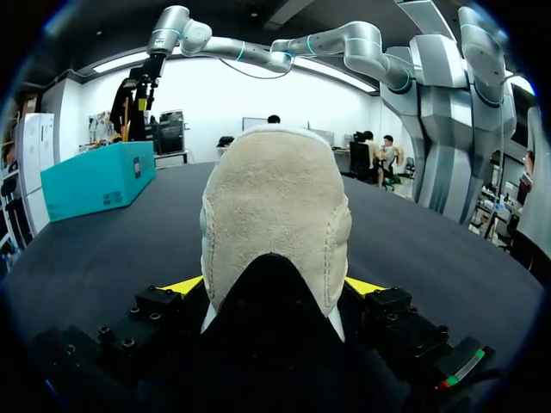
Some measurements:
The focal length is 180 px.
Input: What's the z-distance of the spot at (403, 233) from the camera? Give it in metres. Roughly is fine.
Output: approx. 0.2 m
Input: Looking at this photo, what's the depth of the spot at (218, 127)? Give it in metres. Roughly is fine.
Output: approx. 2.7 m
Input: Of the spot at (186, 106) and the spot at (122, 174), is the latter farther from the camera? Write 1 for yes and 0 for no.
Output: 0
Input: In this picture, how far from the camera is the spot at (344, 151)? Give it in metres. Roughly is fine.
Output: approx. 3.5 m
